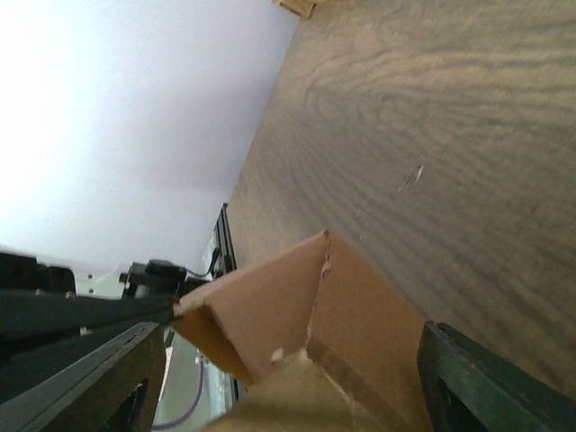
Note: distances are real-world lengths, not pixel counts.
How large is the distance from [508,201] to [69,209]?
788 millimetres

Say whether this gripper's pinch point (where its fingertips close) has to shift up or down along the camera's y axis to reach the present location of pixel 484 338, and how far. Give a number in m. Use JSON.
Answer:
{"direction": "down", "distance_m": 0.020}

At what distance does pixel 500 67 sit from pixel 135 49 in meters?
0.638

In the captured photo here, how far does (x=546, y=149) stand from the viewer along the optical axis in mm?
151

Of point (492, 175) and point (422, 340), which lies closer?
point (422, 340)

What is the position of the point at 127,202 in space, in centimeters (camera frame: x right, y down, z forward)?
(-34.1, -3.0, 75.0)

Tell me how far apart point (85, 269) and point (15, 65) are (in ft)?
1.381

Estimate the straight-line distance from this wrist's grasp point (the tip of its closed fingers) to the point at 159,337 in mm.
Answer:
37

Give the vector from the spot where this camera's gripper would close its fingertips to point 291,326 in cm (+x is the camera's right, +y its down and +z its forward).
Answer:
(0.0, 0.1, 1.8)

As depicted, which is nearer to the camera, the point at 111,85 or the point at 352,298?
the point at 352,298

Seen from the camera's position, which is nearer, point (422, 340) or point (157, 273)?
point (422, 340)

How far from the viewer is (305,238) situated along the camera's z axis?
35.1 centimetres

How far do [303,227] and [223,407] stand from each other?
0.813 feet

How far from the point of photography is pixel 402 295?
0.679 ft

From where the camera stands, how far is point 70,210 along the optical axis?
0.724 metres

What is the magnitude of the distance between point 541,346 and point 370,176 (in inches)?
6.53

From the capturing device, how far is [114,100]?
663mm

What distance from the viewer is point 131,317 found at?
160mm

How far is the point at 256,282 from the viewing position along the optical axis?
0.127 m

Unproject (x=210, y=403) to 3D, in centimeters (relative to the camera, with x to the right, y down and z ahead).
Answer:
(-10.5, 25.8, 47.9)

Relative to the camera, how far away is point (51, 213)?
2.350ft

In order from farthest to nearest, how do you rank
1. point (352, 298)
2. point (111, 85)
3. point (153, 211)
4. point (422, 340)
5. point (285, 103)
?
point (153, 211) → point (111, 85) → point (285, 103) → point (352, 298) → point (422, 340)

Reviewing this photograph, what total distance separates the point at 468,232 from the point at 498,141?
0.048 meters

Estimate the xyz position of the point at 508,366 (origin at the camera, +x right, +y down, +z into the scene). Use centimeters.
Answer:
(4.4, 3.0, 6.8)

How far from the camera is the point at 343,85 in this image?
370 millimetres

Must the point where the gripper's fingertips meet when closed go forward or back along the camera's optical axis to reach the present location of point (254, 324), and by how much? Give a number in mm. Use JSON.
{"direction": "forward", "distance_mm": 20}

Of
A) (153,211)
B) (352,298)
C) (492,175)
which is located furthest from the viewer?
(153,211)
